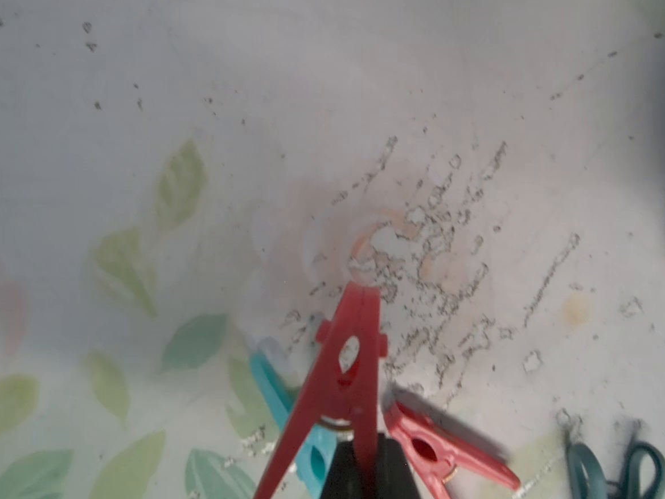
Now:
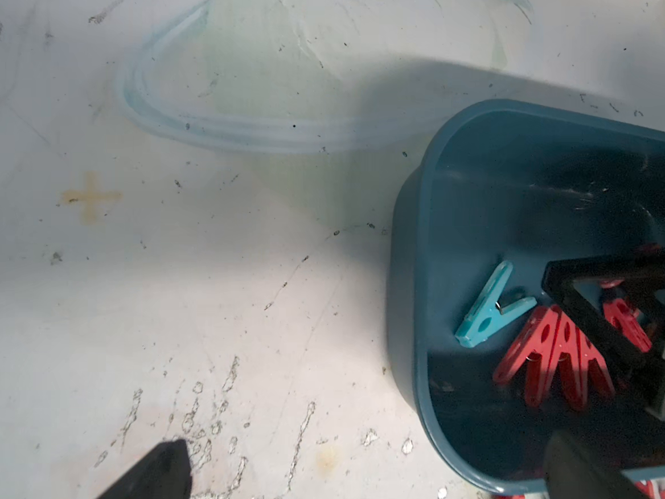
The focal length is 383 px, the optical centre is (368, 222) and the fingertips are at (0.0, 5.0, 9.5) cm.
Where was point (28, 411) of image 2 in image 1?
[282, 113]
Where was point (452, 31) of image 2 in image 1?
out of view
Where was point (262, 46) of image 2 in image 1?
out of view
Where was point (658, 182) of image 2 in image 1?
out of view
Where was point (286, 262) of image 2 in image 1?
[588, 51]
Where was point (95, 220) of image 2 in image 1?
out of view
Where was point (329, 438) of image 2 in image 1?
[585, 287]
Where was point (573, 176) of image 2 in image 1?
out of view
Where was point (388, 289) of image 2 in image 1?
out of view
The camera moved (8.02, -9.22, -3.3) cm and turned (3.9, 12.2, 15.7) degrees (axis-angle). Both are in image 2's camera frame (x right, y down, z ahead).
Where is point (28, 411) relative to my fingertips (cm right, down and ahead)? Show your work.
Match in image 1: (282, 113)
Lens distortion: small, but non-square pixels can throw off triangulation
Depth by eye ≈ 16.9 cm
Right of the camera ≈ -15.0 cm
Down from the camera ≈ 7.8 cm
From the fingertips = (right, down, depth) - fingertips = (-15.0, 7.8, 16.9) - (0.0, 5.0, 9.5) = (-15.0, 2.8, 7.4) cm
Would the fingertips close on that exact spot? no
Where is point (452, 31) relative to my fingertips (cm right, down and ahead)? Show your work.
Match in image 1: out of view, so can't triangulate
Depth by eye ≈ 25.8 cm
Right of the camera ≈ 5.7 cm
Down from the camera ≈ -12.1 cm
From the fingertips = (right, down, depth) - fingertips = (5.7, -12.1, 25.8) - (0.0, 5.0, 9.5) = (5.7, -17.1, 16.3) cm
Would the fingertips close on that exact spot? no
